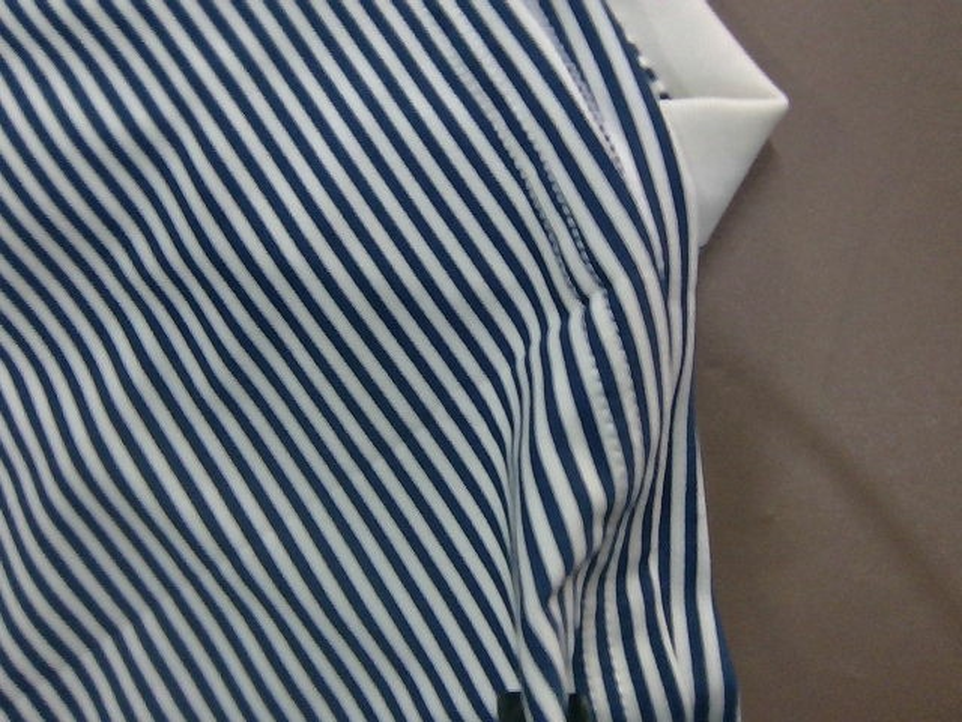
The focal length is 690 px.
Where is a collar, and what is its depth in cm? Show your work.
Position in the image: (707, 75)
Endpoints: (666, 119), (770, 81)
Apparent size = sqrt((770 - 666)^2 + (119 - 81)^2) = 111 px
Actual size ≈ 2.5 cm
Distance from the camera = focal length * actual size / apparent size = 690 * 2.5 / 111 = 15.5 cm
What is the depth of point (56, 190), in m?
0.163
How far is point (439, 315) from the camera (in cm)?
15.8
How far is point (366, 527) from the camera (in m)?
0.159
